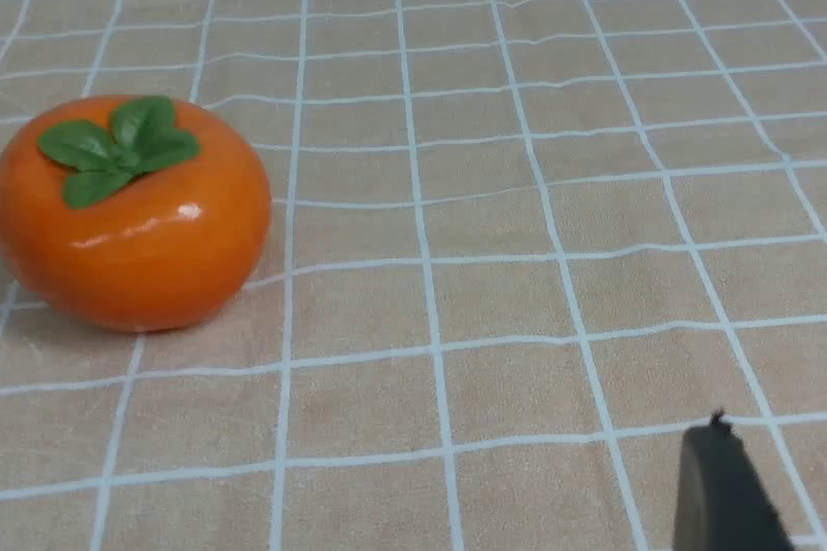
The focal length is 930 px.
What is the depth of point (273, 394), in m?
0.30
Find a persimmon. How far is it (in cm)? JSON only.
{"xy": [128, 220], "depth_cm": 27.9}
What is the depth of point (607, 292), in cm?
32.4
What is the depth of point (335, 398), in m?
0.29
